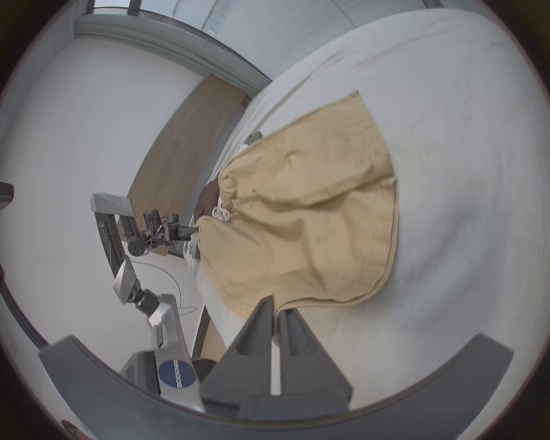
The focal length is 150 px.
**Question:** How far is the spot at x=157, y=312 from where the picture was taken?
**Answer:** That's 37.0 centimetres.

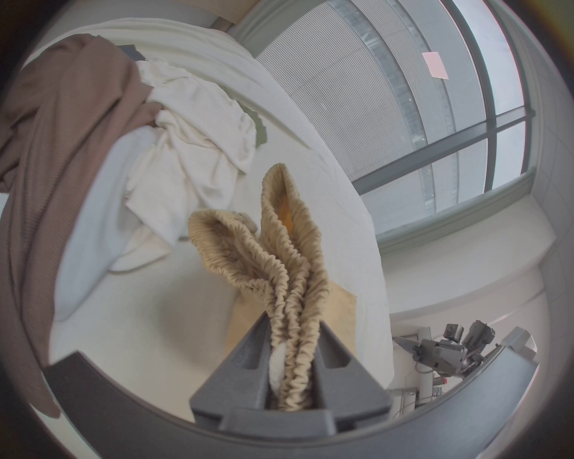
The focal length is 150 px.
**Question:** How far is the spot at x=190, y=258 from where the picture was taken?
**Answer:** That's 14.5 centimetres.

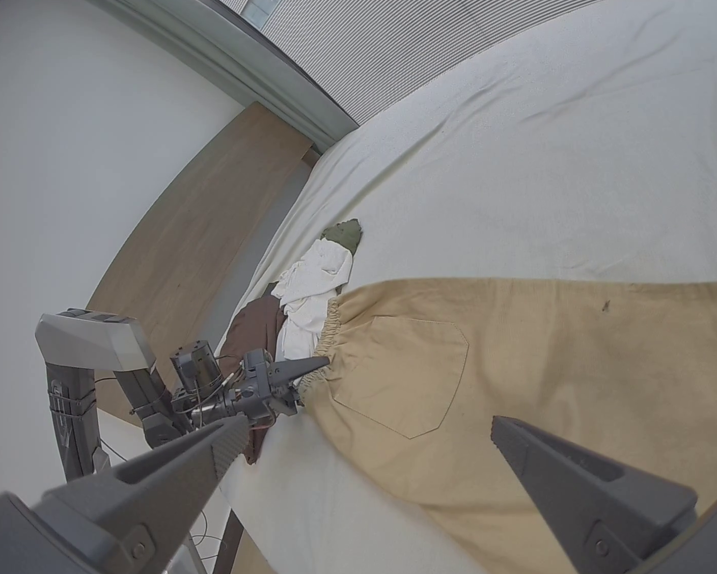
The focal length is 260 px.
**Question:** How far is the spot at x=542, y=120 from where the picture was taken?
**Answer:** That's 32.2 centimetres.

